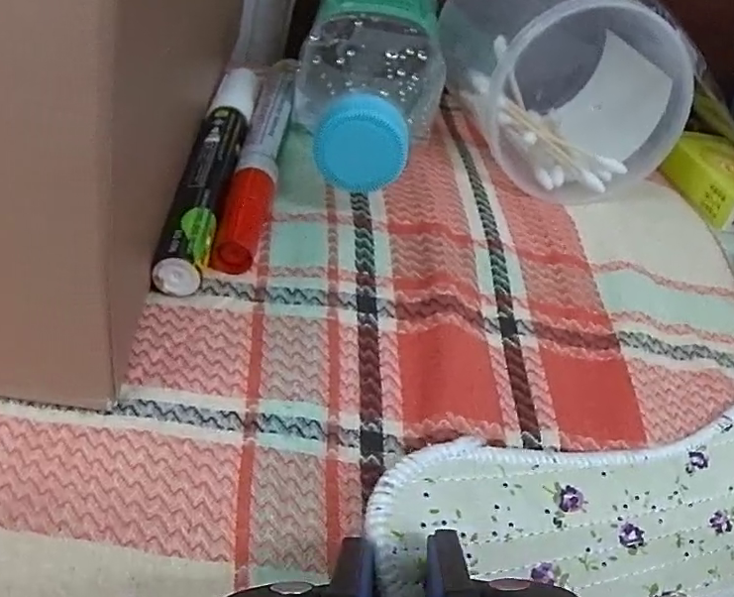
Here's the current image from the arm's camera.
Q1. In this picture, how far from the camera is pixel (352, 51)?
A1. 25.8 centimeters

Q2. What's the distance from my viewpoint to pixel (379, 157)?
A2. 24.3 centimeters

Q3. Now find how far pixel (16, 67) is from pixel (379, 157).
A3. 14.0 centimeters

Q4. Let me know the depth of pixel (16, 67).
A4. 12.1 centimeters

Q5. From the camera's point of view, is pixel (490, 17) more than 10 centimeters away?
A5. yes

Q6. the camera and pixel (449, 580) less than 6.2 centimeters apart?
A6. no

